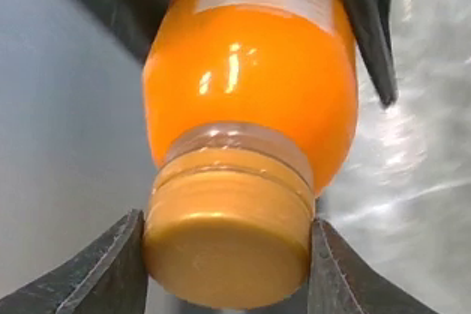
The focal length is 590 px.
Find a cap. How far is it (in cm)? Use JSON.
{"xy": [230, 215], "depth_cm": 12.2}
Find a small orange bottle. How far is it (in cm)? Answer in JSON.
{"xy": [251, 90], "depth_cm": 14.4}
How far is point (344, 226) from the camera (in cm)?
39.4
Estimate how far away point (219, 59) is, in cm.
14.7
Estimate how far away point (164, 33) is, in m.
0.163
